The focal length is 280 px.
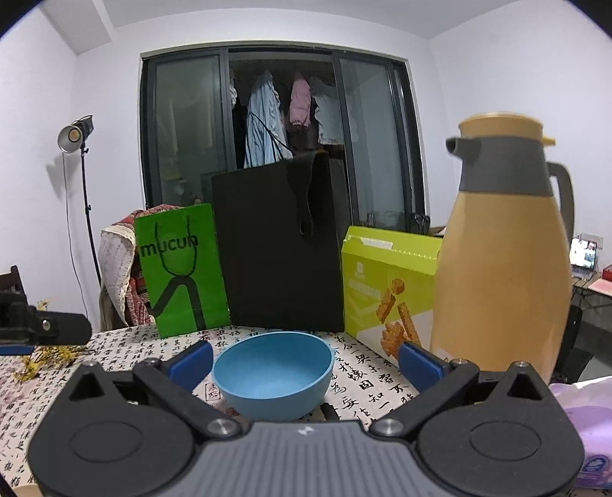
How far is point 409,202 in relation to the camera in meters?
2.590

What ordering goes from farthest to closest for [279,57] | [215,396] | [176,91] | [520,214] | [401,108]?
[401,108] > [279,57] > [176,91] > [215,396] > [520,214]

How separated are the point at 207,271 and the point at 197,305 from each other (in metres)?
0.082

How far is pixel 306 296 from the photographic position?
0.549m

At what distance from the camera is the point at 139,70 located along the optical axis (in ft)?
4.789

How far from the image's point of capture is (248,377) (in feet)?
1.248

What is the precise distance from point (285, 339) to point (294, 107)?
105.41 inches

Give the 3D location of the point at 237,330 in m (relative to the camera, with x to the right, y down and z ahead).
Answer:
(-0.152, 0.120, 0.599)

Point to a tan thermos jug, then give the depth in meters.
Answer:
[501,260], 0.173 meters

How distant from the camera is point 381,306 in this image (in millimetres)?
414

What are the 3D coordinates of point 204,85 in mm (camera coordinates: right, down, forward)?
(-808, -1498, 1770)

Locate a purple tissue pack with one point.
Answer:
(585, 421)

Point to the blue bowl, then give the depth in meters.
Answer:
[274,379], 0.391 meters

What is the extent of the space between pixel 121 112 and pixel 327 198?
79.95 inches

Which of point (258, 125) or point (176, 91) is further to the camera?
point (258, 125)

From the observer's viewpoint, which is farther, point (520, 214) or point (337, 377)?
point (337, 377)

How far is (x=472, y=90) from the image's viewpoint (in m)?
1.917

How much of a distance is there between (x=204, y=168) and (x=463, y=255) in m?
2.133

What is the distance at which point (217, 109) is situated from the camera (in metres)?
1.860

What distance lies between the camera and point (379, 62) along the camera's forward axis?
2.140m
